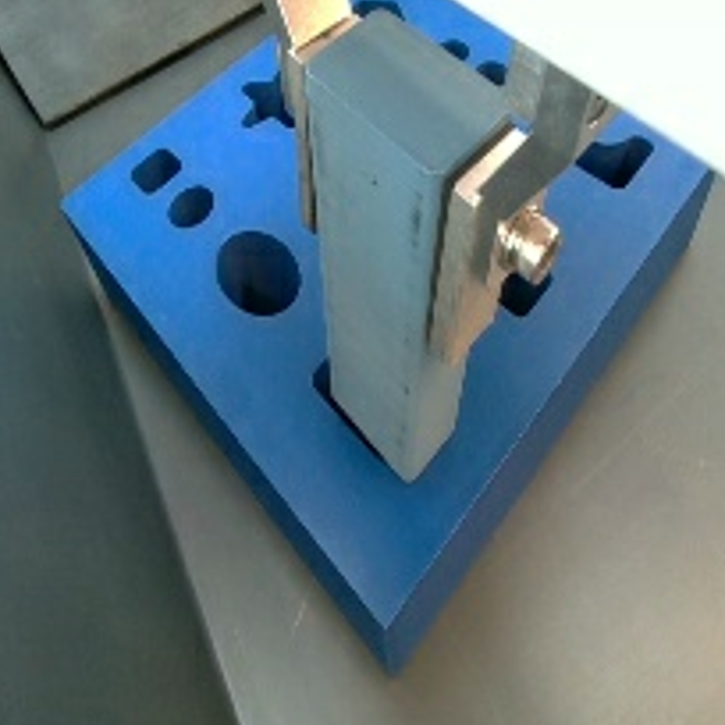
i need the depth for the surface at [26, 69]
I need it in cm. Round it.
around 39 centimetres
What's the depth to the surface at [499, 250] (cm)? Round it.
around 12 centimetres
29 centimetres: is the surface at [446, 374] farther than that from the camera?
no
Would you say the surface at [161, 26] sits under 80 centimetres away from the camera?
yes
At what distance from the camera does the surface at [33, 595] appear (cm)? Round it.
around 15 centimetres
